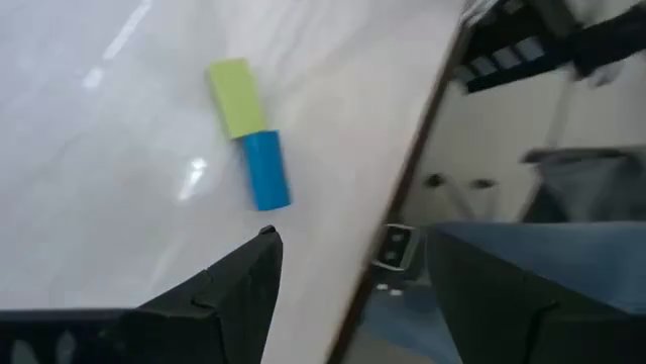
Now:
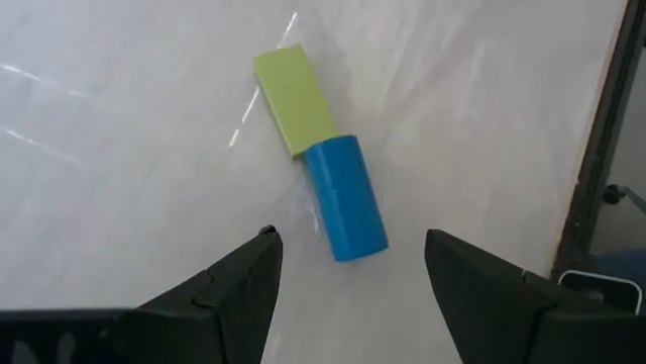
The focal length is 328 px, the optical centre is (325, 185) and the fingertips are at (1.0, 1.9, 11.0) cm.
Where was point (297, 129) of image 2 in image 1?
[237, 121]
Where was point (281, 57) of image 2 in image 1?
[230, 67]
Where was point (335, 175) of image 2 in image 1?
[262, 156]
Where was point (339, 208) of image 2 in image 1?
[263, 179]
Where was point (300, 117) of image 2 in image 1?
[240, 113]
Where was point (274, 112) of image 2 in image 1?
[221, 107]
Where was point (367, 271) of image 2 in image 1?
[275, 219]
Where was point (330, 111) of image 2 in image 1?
[261, 112]
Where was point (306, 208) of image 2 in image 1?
[238, 174]
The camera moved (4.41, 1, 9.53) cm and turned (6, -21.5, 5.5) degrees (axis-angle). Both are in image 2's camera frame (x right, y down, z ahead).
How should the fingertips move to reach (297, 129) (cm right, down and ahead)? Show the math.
Match in image 1: (237, 121)
Lens distortion: small
Without the rotation = (237, 121) rotated by (-6, 21.5, -5.5) degrees = (359, 160)
Disparity in x = 359 − 297 = 62 px
Pixels from centre = 359 − 325 = 34 px
Depth = (focal length × move right − pixels from centre × move ahead) / disparity = (328 × 4.41 − 34 × 9.53) / 62 = (1446.48 − 324.02) / 62 = 1122.46 / 62 = 18.1 cm
Right of the camera = (x − centre x) × depth / focal length = (297 − 325) × 18.1 / 328 = -1.5 cm
Down from the camera = (y − centre y) × depth / focal length = (129 − 185) × 18.1 / 328 = -3.1 cm
From the fingertips = (right, down, depth) − fingertips = (-1.5, -3.1, 18.1) − (1.0, 1.9, 11.0) = (-2.5, -5.0, 7.1) cm
Would the fingertips close on that exact spot? no
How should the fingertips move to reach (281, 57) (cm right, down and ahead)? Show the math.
Match in image 1: (230, 67)
Lens distortion: small
Without the rotation = (230, 67) rotated by (-6, 21.5, -5.5) degrees = (348, 112)
Disparity in x = 348 − 281 = 67 px
Pixels from centre = 348 − 325 = 23 px
Depth = (focal length × move right − pixels from centre × move ahead) / disparity = (328 × 4.41 − 23 × 9.53) / 67 = (1446.48 − 219.19) / 67 = 1227.29 / 67 = 18.3 cm
Right of the camera = (x − centre x) × depth / focal length = (281 − 325) × 18.3 / 328 = -2.5 cm
Down from the camera = (y − centre y) × depth / focal length = (57 − 185) × 18.3 / 328 = -7.1 cm
From the fingertips = (right, down, depth) − fingertips = (-2.5, -7.1, 18.3) − (1.0, 1.9, 11.0) = (-3.5, -9.0, 7.3) cm
Would the fingertips close on that exact spot? no
